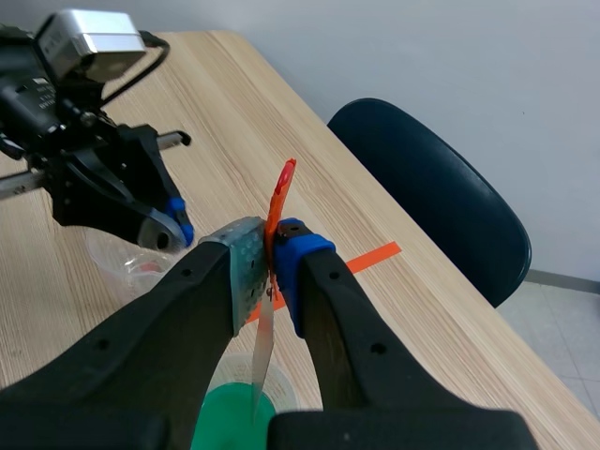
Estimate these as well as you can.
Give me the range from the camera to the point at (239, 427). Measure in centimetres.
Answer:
32.6 cm
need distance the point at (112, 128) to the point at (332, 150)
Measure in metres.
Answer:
0.442 m
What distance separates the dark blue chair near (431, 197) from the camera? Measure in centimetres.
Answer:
60.1 cm
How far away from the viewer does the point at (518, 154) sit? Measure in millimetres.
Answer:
1061 mm
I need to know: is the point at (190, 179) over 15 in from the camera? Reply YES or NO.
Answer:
YES
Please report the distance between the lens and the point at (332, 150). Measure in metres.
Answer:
0.652 m
